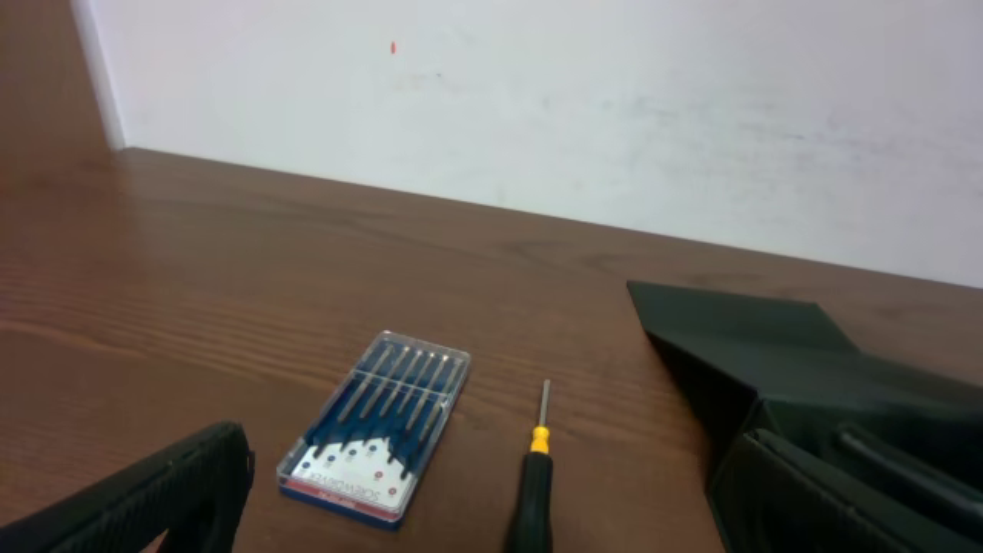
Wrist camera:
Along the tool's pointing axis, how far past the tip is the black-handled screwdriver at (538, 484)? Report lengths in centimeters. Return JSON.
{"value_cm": 12.4}
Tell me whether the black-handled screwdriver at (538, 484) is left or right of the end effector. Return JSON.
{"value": "right"}
